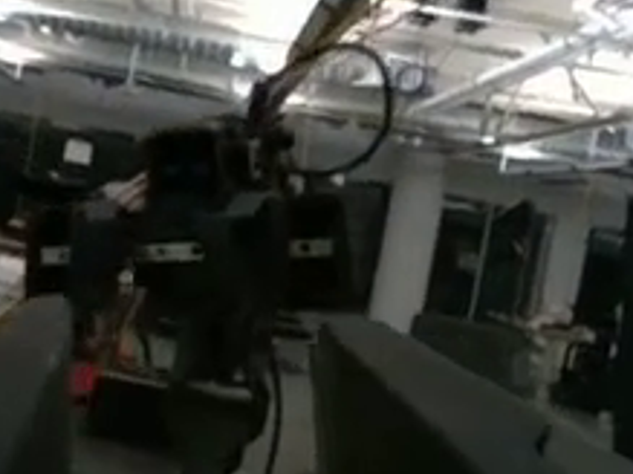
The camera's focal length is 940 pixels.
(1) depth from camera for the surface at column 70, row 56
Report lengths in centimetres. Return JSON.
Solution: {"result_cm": 485.2}
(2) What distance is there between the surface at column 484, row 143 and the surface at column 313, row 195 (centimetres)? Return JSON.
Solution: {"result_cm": 456.5}
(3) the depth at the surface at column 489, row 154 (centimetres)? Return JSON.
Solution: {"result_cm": 498.6}
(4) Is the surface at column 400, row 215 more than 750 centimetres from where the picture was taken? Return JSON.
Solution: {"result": false}
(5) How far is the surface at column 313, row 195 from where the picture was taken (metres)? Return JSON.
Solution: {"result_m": 0.520}
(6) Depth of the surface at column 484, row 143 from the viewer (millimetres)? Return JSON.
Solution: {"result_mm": 4987}
